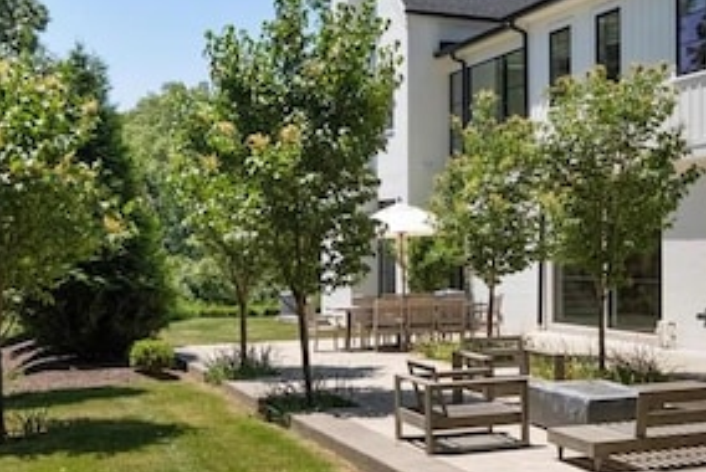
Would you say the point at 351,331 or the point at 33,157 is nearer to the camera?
the point at 33,157

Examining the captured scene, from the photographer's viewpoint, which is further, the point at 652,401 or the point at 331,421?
the point at 331,421

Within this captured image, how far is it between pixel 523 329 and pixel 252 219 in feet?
34.0

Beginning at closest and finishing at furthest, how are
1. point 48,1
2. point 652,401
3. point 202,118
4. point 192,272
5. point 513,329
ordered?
point 652,401 < point 202,118 < point 513,329 < point 192,272 < point 48,1

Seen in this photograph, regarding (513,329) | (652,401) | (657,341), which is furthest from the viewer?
(513,329)

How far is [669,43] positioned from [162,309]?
31.5 ft

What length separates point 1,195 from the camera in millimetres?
11335

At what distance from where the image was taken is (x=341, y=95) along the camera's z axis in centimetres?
1293

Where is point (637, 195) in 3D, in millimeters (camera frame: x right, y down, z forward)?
(3492, -505, 13206)

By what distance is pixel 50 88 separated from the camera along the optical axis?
12.0 meters

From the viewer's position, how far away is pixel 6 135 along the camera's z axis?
449 inches

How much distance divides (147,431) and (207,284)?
997 inches

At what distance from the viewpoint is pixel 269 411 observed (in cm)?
1300

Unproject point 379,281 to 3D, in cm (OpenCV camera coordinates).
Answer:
(68, 115, 2757)

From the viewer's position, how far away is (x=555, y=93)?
1419 cm

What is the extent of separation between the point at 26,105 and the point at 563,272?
39.4 ft

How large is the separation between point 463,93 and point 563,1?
17.3ft

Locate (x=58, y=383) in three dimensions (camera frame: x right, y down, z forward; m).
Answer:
(-4.42, 2.23, 16.97)

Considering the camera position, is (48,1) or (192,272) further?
(48,1)

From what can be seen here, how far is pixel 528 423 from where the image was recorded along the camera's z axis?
10.2m

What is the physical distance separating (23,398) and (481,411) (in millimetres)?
8018

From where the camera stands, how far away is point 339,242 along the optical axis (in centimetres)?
1306

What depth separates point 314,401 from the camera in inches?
518
